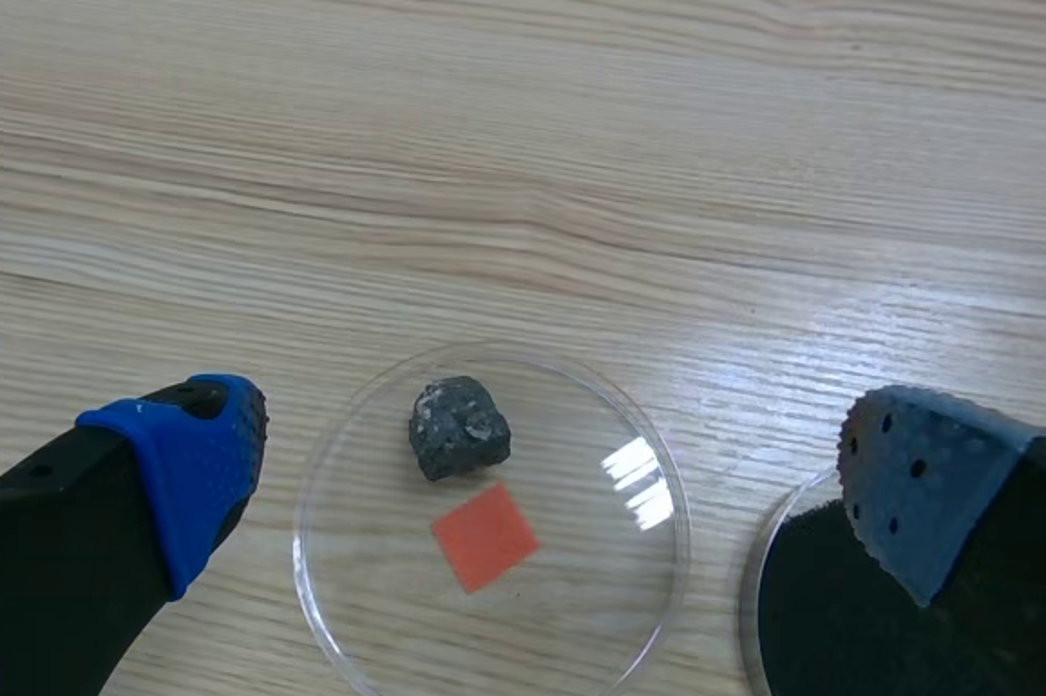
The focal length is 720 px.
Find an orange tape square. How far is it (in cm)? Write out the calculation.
Position in the image: (482, 539)
Edge pixels: (448, 562), (522, 513)
Apparent size = √((522 - 448)² + (562 - 513)²) = 89 px
True size ≈ 2.1 cm
Distance = focal length × true size / apparent size = 720 × 2.1 / 89 = 17.0 cm
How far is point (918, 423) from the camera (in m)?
0.091
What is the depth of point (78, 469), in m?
0.077
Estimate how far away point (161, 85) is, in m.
0.215
